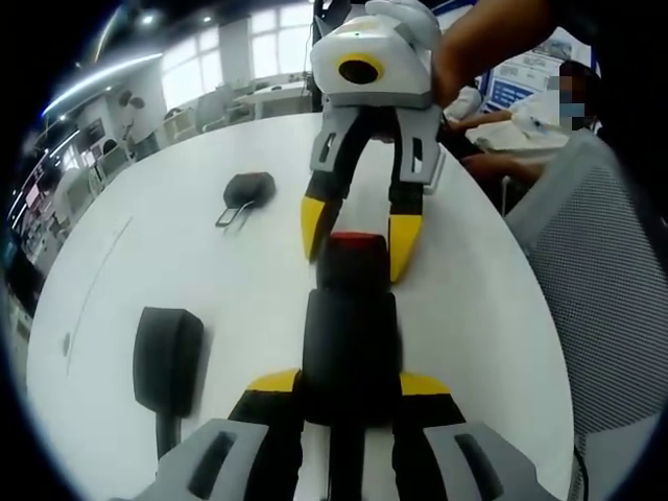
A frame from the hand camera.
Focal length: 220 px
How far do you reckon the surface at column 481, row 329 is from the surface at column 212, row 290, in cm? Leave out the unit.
21.1

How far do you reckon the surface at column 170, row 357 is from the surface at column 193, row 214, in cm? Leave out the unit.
19.5

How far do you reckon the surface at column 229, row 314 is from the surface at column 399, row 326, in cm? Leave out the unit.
12.1

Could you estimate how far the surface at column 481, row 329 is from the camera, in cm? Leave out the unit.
13.6

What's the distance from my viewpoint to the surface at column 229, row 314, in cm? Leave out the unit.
14.5

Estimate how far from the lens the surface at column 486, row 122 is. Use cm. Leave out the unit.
71.2

